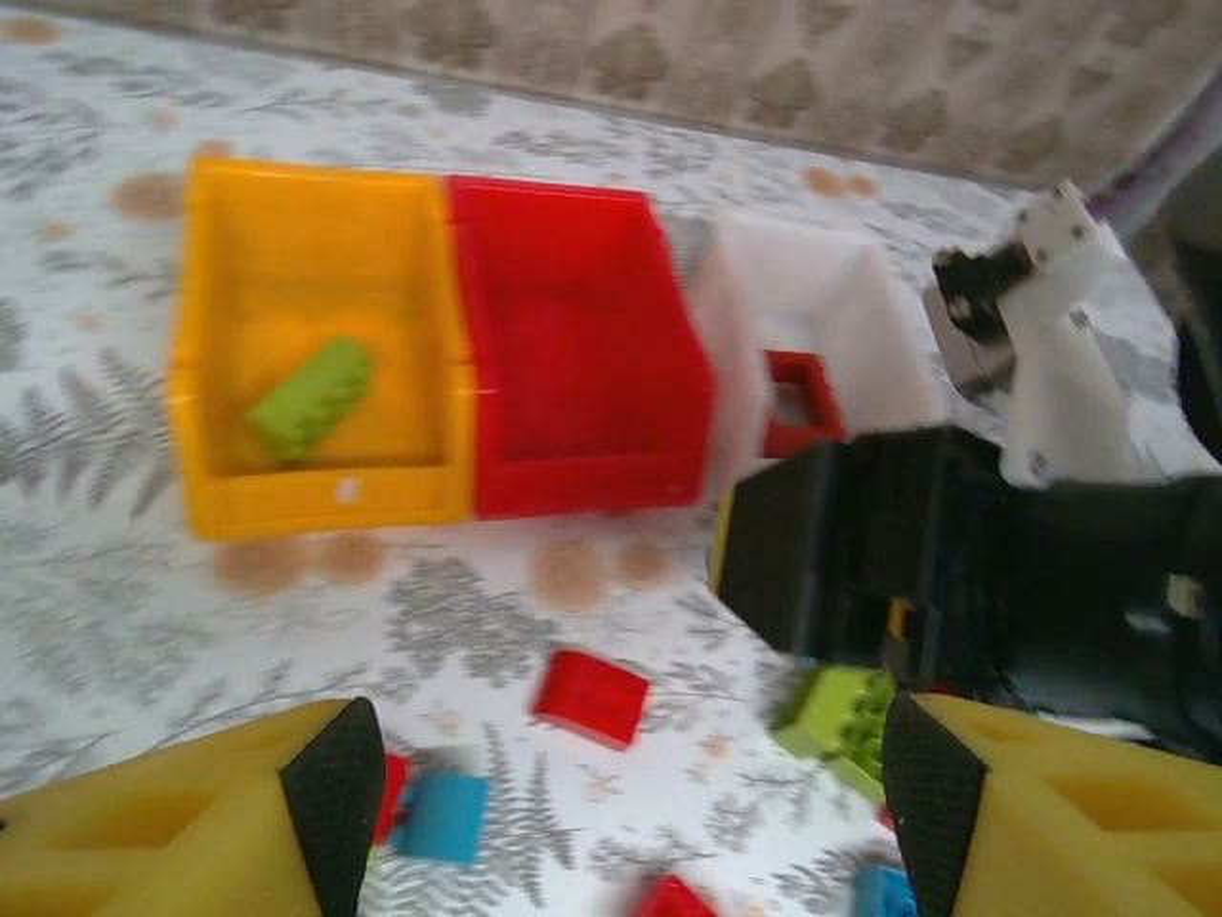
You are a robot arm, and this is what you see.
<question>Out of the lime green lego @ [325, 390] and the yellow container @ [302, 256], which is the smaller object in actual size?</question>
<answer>lime green lego</answer>
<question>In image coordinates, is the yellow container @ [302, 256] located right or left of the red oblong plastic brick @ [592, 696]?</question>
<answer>left</answer>
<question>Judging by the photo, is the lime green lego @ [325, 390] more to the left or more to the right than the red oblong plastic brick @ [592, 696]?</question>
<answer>left</answer>
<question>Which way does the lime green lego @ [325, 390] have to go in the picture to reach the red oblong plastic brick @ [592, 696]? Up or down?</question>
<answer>down</answer>
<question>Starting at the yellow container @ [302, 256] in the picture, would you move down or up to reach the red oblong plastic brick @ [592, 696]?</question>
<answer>down</answer>
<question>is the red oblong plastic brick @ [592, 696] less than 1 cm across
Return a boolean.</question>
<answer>false</answer>
